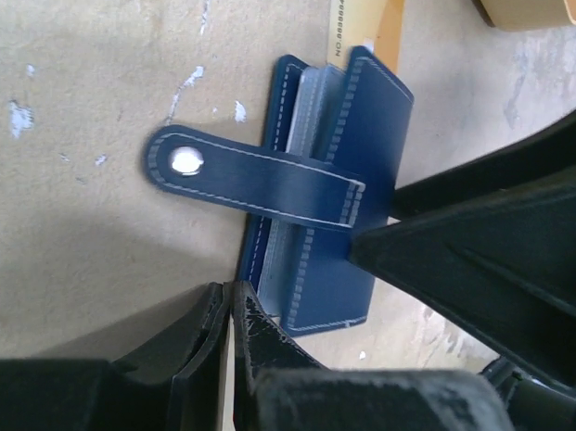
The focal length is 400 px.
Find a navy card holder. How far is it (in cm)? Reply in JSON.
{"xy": [320, 194], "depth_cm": 13.9}
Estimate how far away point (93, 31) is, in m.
0.107
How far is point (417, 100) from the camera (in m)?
0.220
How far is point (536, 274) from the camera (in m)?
0.121
